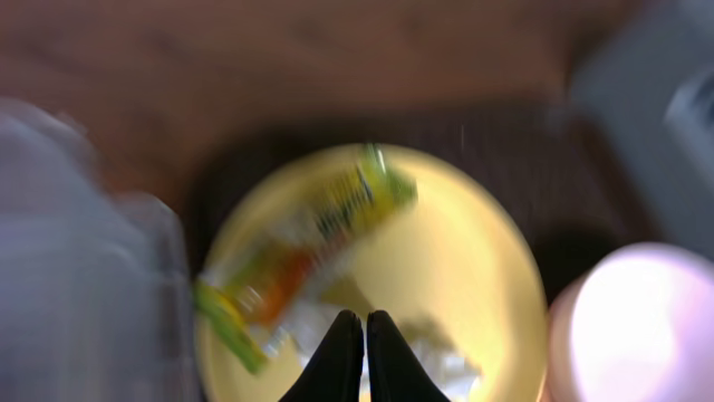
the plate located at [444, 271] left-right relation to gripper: right
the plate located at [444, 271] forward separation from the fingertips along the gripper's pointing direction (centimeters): 11.4
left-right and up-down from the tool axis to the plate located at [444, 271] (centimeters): 5.4 to the right / 6.7 down
